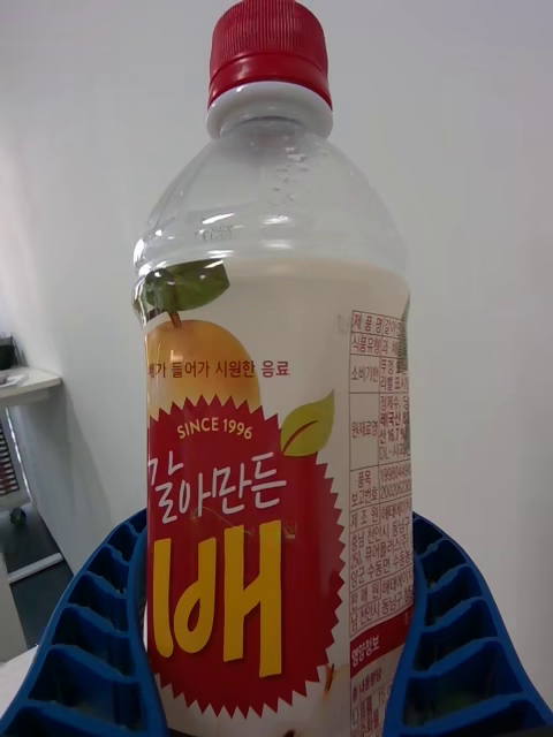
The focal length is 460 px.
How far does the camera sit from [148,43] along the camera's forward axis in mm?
564

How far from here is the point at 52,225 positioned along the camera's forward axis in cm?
103.7

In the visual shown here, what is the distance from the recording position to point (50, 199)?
1010mm

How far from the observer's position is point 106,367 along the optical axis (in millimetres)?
954

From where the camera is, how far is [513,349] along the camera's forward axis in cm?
28.8

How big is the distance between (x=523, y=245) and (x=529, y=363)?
72 mm

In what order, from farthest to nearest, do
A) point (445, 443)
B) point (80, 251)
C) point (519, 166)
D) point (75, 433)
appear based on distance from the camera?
point (75, 433) → point (80, 251) → point (445, 443) → point (519, 166)

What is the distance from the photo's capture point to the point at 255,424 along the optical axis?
84 mm

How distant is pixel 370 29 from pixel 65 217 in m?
0.813

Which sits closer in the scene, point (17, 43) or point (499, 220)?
point (499, 220)

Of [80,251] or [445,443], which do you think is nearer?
[445,443]

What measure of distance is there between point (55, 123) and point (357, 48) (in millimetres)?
772

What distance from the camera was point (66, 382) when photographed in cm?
126.9

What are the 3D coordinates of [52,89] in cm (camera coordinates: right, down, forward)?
(-41.9, -54.0, 85.3)

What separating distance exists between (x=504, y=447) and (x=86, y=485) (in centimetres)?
129.5

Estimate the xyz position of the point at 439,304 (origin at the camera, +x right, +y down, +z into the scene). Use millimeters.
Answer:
(119, -48, 321)

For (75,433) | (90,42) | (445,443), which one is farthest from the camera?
(75,433)

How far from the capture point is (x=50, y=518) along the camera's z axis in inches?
87.44

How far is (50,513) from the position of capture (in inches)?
85.18

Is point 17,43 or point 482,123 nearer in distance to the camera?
point 482,123

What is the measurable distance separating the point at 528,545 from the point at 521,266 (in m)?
0.188

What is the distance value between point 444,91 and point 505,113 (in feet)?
0.152

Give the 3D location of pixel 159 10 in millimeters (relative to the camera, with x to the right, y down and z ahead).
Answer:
(-132, -427, 528)
